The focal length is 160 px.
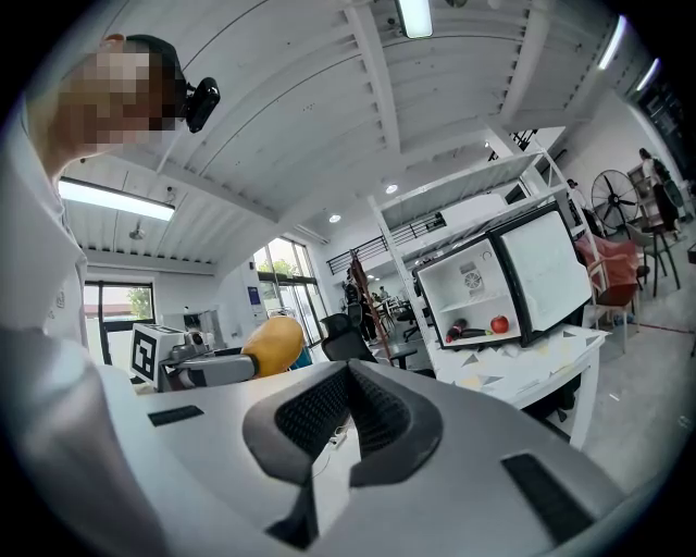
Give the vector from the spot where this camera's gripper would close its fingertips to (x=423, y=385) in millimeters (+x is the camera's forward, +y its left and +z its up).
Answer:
(-39, -43, 1)

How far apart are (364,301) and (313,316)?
317.4 centimetres

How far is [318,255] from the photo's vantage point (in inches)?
243.28

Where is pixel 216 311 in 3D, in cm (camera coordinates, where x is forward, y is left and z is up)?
(221.2, 212.4, -52.6)

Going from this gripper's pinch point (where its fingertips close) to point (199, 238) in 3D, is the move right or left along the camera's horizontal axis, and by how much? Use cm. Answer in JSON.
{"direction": "left", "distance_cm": 228.3}

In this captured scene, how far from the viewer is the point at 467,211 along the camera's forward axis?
11.056 feet

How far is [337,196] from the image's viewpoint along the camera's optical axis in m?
2.08

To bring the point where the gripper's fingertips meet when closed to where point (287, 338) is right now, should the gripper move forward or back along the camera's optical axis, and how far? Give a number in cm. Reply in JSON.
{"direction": "forward", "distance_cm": 6.6}

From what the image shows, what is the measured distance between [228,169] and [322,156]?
1.03m

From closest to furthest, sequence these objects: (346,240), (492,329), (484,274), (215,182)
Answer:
(492,329)
(484,274)
(215,182)
(346,240)

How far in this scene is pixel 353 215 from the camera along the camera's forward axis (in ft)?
18.67

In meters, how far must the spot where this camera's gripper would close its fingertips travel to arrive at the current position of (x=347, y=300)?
3.18

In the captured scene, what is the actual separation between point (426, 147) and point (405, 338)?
2.90 meters

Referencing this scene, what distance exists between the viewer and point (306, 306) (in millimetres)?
5643

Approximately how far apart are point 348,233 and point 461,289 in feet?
18.74

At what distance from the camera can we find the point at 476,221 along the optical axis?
1.00 meters

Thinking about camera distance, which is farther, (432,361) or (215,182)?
(215,182)

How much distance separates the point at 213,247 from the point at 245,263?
4.337 feet

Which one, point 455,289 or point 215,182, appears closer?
point 455,289

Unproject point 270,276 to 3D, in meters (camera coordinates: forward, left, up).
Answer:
(4.502, 2.274, 0.066)

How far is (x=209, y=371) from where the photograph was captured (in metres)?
0.13

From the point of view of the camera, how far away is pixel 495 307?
66.6 centimetres

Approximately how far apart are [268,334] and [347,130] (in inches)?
80.23

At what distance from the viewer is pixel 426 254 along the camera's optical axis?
5.181 ft

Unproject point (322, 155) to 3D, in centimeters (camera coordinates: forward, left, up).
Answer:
(160.9, 29.9, 142.3)

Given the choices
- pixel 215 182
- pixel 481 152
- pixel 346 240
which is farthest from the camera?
pixel 346 240

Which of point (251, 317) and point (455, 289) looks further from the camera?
point (251, 317)
